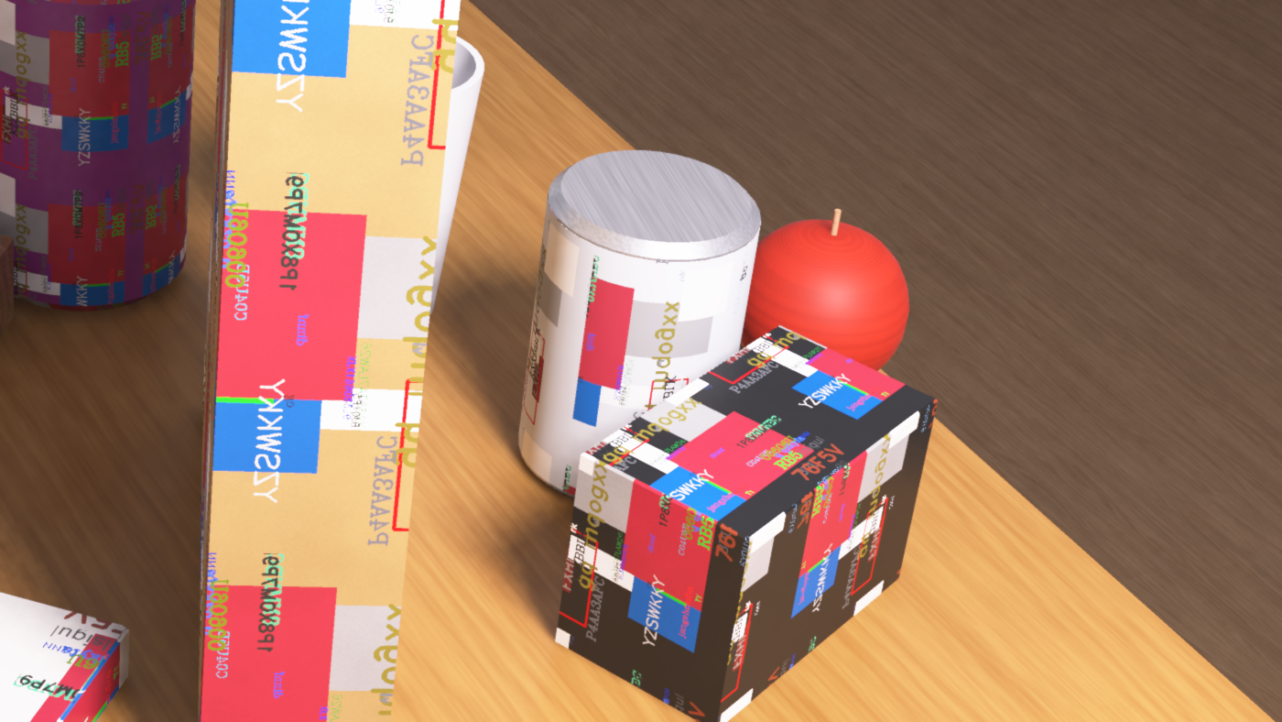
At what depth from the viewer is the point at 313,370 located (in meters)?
0.70

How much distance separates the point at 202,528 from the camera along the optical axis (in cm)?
84.9

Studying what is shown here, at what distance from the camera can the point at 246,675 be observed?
752 mm

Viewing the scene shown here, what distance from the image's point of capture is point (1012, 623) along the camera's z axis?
0.90 metres

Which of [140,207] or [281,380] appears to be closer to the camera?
[281,380]

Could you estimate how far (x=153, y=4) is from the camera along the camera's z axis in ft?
3.08

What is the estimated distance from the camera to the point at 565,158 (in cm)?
115.5

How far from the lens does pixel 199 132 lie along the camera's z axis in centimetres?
113.4

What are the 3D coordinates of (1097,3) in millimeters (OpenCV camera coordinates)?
(583, -457, 3351)

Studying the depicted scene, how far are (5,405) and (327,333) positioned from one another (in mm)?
285

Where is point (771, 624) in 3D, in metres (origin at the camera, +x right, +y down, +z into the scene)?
(0.042, 0.084, 0.836)

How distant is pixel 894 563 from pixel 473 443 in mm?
162

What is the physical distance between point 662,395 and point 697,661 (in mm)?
113

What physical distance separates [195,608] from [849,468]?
0.22 m

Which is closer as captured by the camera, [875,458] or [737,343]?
[875,458]

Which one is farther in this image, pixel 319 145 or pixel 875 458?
pixel 875 458

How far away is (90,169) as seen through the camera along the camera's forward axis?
0.96 metres
